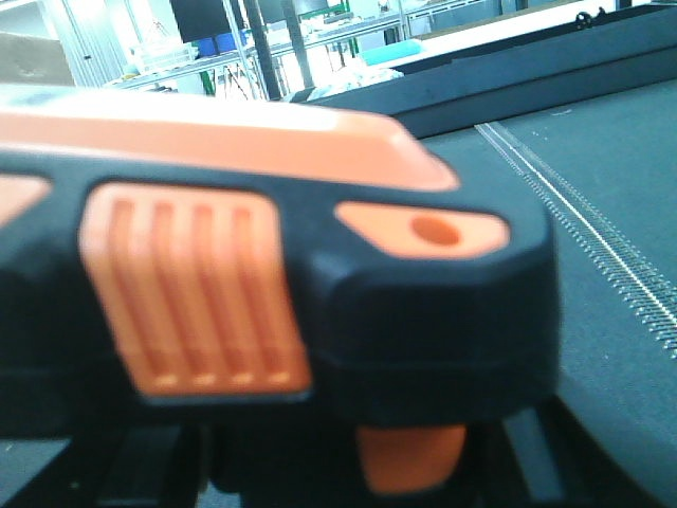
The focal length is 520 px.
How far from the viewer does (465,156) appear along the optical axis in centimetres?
60.8

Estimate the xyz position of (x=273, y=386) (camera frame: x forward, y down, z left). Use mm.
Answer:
(62, 17, 8)

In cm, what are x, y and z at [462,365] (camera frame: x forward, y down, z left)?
(5.8, 1.4, -1.4)

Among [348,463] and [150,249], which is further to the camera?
[348,463]

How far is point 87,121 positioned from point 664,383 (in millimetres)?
254

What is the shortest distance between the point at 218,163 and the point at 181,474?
5.3 cm

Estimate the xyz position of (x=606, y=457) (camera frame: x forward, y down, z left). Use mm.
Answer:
(68, 28, -35)

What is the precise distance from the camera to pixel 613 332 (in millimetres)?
269

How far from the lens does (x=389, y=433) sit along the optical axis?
84 millimetres

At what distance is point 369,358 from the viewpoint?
0.057 m

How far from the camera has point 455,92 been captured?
66.0cm

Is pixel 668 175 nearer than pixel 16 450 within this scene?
No

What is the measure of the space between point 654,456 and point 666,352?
0.214 meters

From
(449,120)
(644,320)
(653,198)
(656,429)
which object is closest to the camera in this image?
(656,429)

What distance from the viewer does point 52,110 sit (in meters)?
0.068

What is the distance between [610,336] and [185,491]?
243 millimetres

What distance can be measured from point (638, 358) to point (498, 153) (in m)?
0.347

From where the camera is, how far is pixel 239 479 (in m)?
0.085

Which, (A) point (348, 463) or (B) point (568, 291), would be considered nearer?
(A) point (348, 463)

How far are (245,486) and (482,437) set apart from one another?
39 millimetres

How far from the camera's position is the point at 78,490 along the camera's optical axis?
7.7cm

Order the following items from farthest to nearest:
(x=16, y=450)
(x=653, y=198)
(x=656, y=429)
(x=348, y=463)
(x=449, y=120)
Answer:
(x=449, y=120) → (x=653, y=198) → (x=16, y=450) → (x=656, y=429) → (x=348, y=463)

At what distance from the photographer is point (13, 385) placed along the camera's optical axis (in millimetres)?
58
